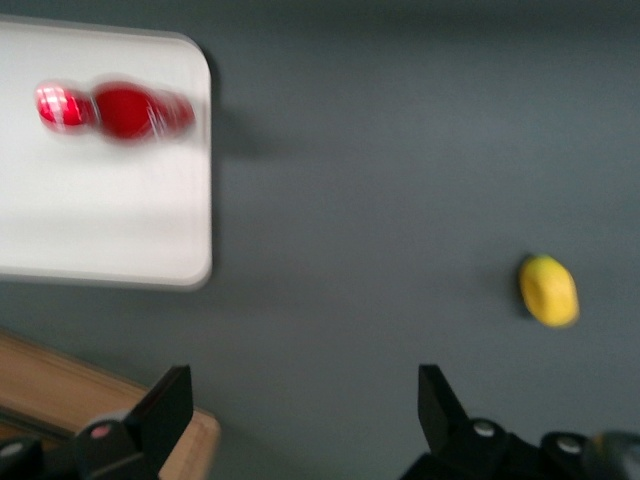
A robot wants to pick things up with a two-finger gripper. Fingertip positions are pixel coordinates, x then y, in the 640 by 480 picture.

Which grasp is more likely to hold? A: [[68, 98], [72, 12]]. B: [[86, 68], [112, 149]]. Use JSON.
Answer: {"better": "B", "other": "finger_hits_object"}

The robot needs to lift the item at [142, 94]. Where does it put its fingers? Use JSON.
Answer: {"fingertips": [[97, 76], [102, 149]]}

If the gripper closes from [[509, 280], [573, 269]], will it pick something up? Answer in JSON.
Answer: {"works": true}

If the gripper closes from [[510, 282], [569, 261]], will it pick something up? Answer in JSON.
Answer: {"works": true}

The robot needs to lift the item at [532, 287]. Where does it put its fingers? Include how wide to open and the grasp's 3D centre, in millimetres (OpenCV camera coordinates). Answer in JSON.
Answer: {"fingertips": [[519, 313], [570, 267]], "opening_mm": 80, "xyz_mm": [266, 61, 463]}

